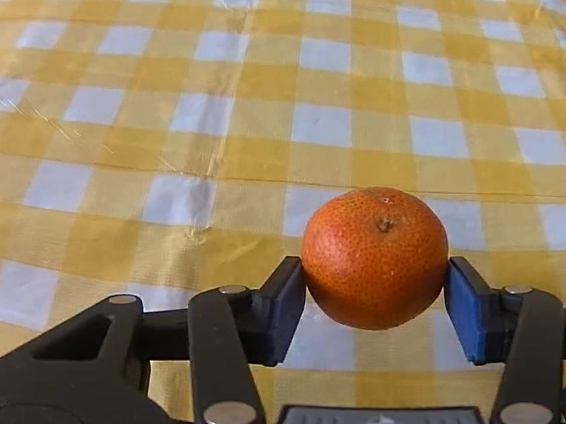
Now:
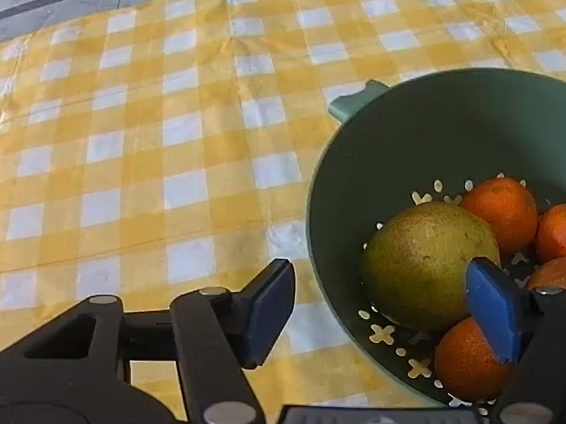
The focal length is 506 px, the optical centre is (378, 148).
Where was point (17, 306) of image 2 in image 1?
hidden
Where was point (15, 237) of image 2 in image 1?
[306, 142]
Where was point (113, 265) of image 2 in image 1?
[472, 214]
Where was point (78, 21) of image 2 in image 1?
out of view
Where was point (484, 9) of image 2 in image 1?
out of view
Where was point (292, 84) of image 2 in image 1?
out of view
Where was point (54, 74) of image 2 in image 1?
out of view
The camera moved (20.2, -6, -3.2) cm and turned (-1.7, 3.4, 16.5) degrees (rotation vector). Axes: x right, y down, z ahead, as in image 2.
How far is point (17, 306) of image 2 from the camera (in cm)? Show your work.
Match in image 1: hidden, so can't triangulate
Depth by eye ≈ 24.8 cm
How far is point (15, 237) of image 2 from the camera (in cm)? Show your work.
Match in image 1: (306, 142)
Lens distortion: too large to triangulate
Depth by eye ≈ 28.1 cm
